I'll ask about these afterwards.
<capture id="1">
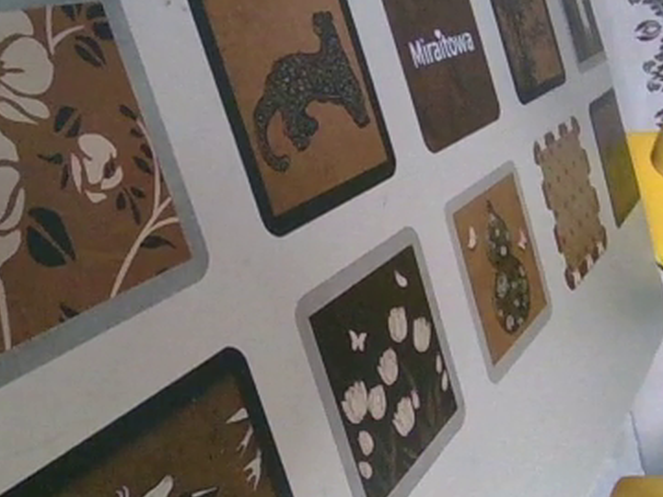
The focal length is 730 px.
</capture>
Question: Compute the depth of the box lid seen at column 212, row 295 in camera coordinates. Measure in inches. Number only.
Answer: 3.5

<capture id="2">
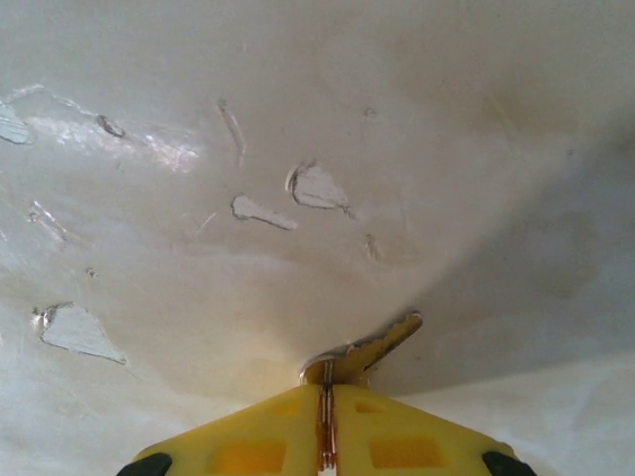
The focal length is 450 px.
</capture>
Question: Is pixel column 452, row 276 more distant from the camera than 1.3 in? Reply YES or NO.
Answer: YES

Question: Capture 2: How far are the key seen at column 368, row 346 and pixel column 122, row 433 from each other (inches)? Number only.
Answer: 2.5

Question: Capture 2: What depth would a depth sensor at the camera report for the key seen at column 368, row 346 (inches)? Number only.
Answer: 3.4

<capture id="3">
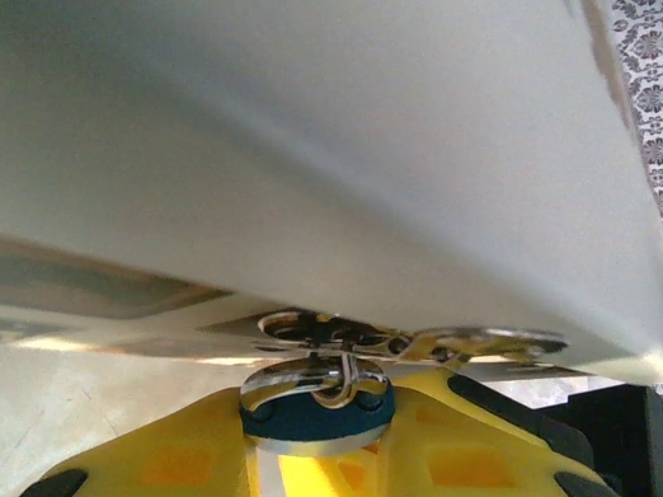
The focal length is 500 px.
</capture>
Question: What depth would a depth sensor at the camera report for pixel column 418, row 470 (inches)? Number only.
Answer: 2.6

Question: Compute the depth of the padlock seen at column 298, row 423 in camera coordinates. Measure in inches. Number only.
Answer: 3.0

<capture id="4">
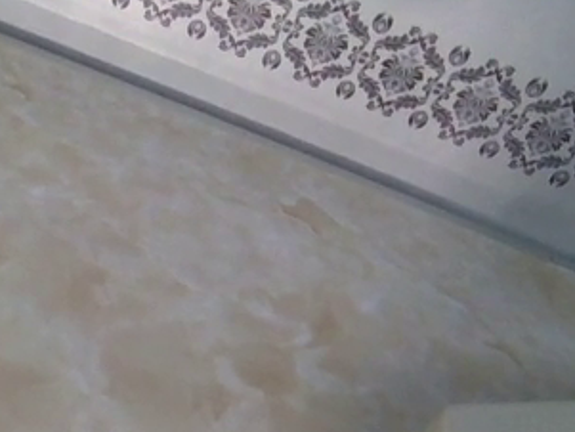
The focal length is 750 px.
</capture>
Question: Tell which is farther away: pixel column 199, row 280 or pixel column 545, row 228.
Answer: pixel column 545, row 228

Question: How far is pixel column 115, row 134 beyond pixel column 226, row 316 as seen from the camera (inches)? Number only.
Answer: 3.0

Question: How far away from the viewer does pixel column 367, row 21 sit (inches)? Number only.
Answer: 21.9

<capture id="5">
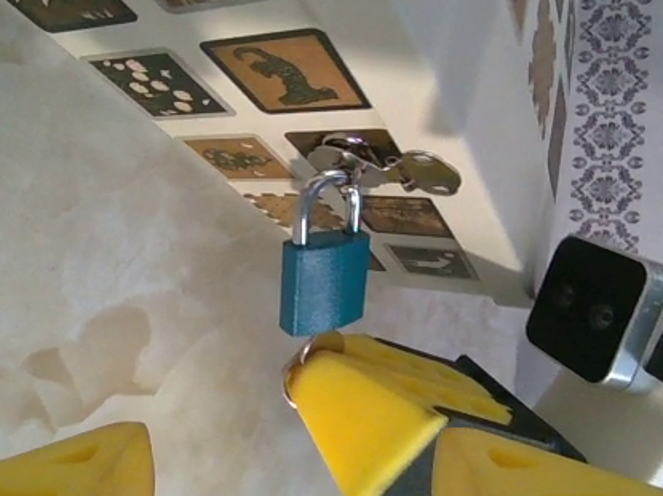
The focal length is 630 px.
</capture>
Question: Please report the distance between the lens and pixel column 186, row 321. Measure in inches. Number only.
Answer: 7.3

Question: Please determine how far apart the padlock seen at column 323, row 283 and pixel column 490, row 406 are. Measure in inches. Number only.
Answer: 2.7

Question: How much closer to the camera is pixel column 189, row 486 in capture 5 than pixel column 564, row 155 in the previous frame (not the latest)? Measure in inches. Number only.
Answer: 16.4

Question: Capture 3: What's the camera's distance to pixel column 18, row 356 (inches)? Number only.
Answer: 4.5

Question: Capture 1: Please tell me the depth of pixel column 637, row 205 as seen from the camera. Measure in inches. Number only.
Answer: 10.1

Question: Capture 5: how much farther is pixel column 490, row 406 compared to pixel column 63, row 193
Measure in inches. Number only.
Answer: 1.9

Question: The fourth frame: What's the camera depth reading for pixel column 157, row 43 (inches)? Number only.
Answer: 22.6

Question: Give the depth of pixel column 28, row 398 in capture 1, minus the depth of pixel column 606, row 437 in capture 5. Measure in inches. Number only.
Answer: -5.4

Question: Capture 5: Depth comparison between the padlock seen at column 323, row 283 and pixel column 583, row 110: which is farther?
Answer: pixel column 583, row 110

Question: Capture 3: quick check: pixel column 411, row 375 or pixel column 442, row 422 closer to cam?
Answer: pixel column 442, row 422

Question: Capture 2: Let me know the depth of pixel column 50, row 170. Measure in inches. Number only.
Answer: 2.7

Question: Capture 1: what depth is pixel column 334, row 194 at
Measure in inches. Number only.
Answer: 4.4

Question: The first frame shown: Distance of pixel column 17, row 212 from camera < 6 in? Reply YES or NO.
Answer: YES

